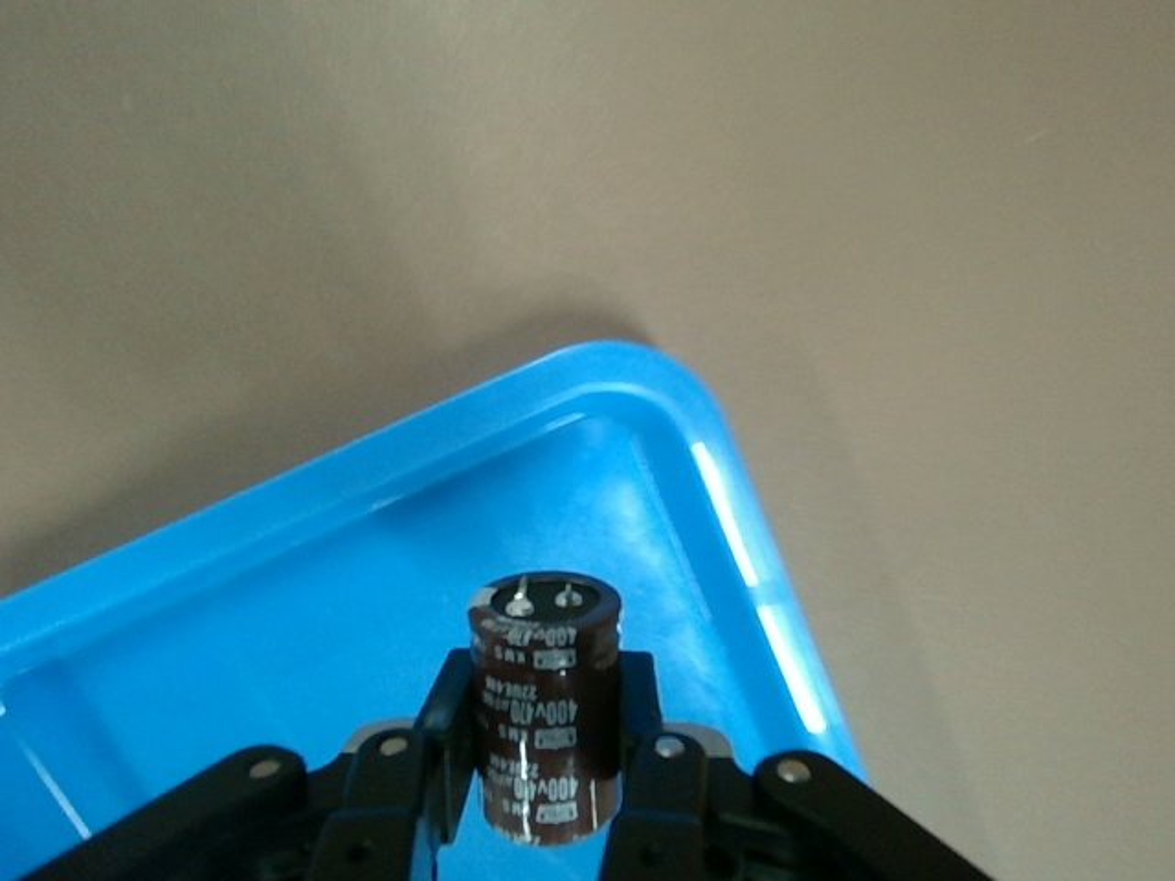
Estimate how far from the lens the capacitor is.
127 mm

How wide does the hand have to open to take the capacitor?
27 mm

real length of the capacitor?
51 mm

